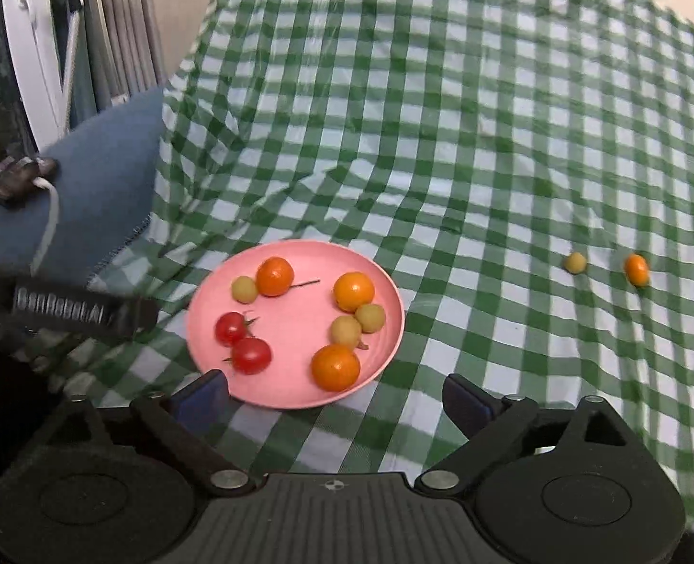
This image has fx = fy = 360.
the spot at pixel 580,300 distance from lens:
14.2 inches
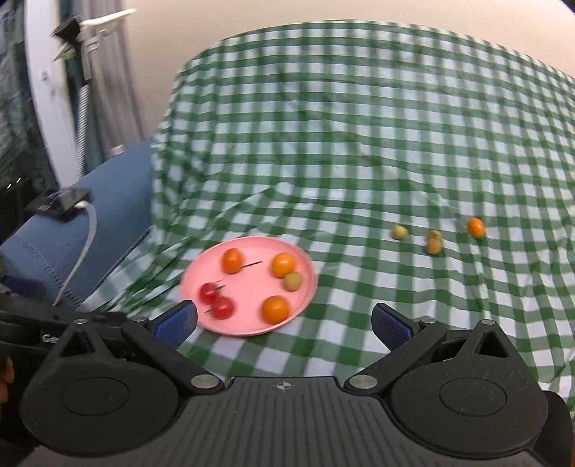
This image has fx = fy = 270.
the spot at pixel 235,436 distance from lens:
1.6 inches
